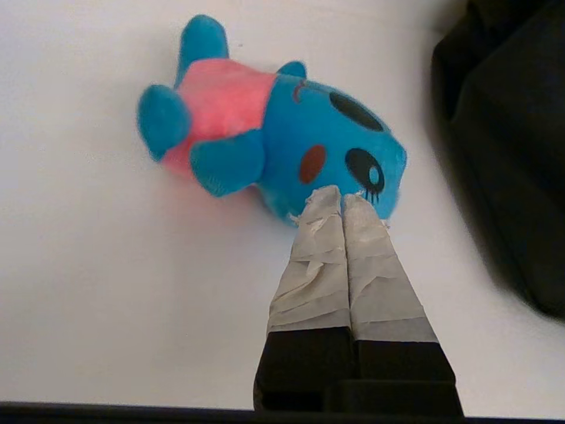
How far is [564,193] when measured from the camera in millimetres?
287

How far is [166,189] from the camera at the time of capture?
10.66 inches

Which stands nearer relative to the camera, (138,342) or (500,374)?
(138,342)

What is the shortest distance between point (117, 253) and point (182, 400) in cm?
9.4

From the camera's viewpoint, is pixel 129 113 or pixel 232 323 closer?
pixel 232 323

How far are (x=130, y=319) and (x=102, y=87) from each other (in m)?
0.185

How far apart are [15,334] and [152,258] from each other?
7.7cm

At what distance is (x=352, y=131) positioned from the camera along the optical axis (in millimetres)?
217

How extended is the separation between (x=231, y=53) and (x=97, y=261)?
23.4cm

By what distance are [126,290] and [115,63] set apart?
0.196m

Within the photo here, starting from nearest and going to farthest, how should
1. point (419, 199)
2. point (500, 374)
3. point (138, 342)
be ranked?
1. point (138, 342)
2. point (500, 374)
3. point (419, 199)

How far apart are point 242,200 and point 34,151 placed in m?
0.139

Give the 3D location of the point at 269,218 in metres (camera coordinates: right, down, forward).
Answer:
(-0.010, 0.005, 0.282)

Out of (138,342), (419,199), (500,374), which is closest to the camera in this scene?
(138,342)

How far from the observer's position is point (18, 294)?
0.210m

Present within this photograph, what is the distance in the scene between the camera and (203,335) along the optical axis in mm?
226

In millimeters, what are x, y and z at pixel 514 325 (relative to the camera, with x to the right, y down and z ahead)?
(187, 91, 298)

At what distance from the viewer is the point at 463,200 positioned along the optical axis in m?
0.355

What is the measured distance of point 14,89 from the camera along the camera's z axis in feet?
0.915

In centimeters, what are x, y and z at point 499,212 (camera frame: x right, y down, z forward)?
(17.9, 0.0, 30.7)

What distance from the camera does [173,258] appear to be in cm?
24.6

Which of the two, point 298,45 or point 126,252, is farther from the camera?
point 298,45

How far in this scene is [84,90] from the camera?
0.296 meters
